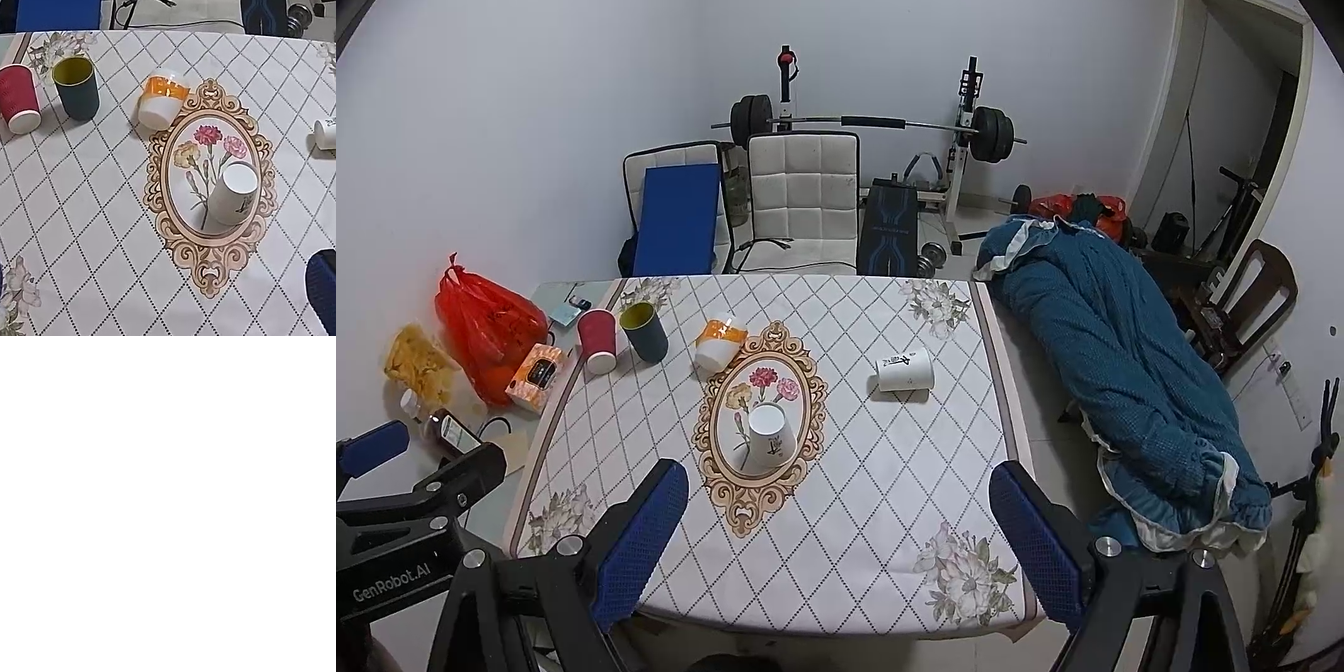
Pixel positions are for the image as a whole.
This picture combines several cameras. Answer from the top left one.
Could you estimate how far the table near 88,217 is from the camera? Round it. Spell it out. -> fifty-nine centimetres
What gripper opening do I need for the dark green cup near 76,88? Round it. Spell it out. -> seven centimetres
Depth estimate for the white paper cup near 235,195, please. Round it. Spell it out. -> fifty-two centimetres
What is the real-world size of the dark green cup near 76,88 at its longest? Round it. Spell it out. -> twelve centimetres
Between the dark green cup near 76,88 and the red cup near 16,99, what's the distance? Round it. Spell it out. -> twelve centimetres
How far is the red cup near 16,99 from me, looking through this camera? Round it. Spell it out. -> sixty-five centimetres
